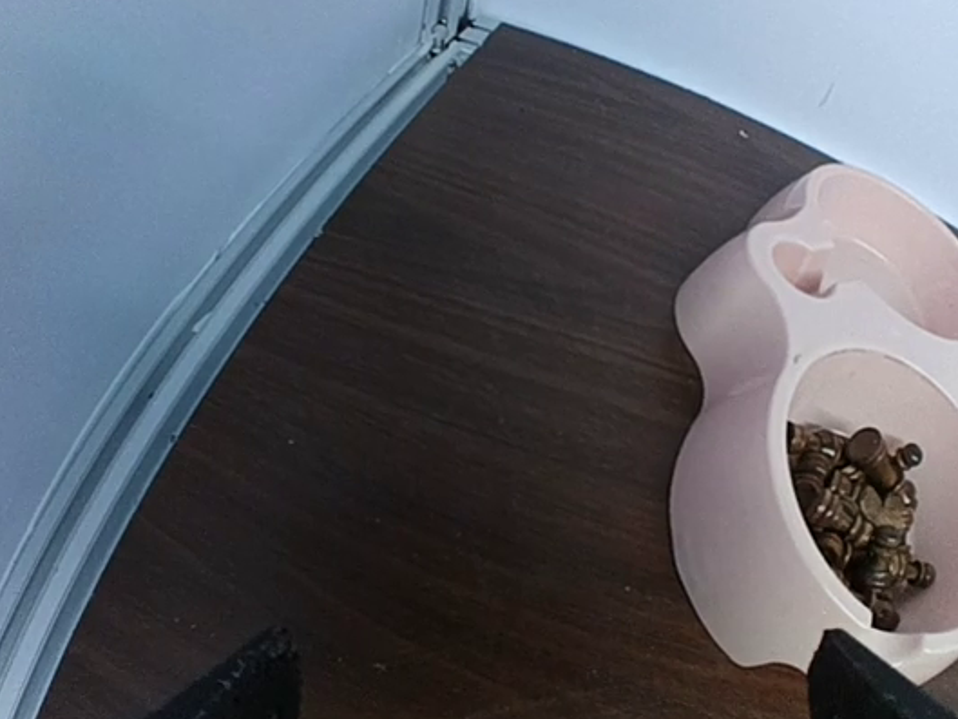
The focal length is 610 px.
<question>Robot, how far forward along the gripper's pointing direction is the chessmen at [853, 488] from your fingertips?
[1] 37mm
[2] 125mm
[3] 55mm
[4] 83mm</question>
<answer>2</answer>
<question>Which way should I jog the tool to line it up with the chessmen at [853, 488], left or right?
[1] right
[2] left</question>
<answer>1</answer>
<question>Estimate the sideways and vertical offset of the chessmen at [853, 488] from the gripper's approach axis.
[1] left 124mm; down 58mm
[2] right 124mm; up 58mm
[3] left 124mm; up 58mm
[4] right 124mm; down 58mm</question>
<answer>4</answer>
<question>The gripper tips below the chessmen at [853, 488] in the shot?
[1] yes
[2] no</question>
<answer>1</answer>
